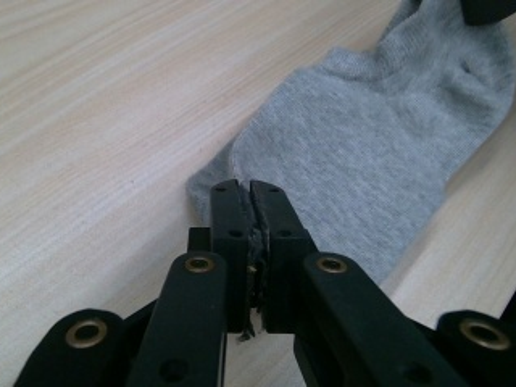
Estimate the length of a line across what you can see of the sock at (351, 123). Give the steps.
True size ≈ 8.3 cm
Opposite edges: (289, 77), (442, 190)
Size in pixels = √((442 − 289)² + (190 − 77)²) = 190 px
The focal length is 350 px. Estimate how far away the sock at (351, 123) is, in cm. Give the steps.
Distance from the camera = focal length × true size ÷ size in pixels = 350 × 8.3 ÷ 190 = 15.3 cm
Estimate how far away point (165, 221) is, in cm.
14.3
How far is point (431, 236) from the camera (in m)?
0.151
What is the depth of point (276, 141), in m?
0.129
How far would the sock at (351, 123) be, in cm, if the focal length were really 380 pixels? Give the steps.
Distance from the camera = focal length × true size ÷ size in pixels = 380 × 8.3 ÷ 190 = 16.6 cm
